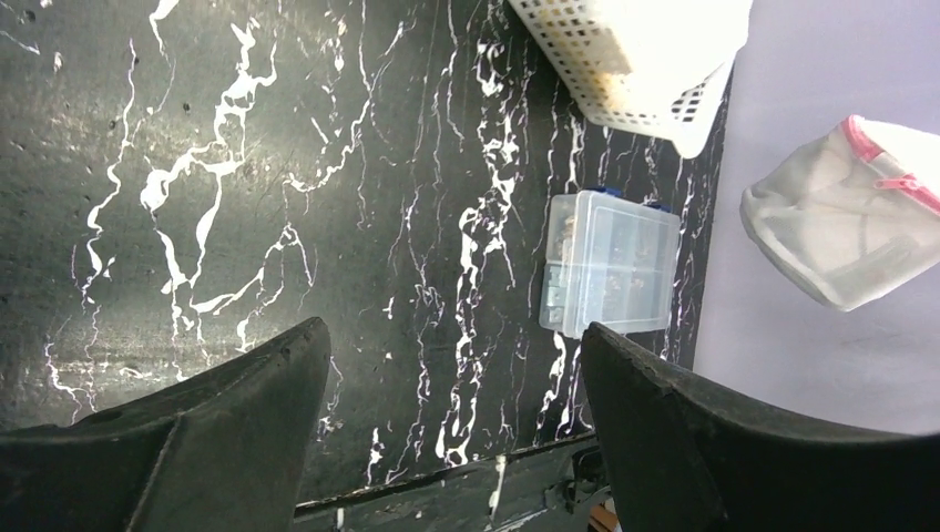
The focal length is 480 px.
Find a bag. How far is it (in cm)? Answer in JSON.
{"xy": [847, 216], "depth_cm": 42.5}
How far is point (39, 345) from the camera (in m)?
0.211
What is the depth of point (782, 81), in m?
0.757
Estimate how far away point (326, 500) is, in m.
0.323
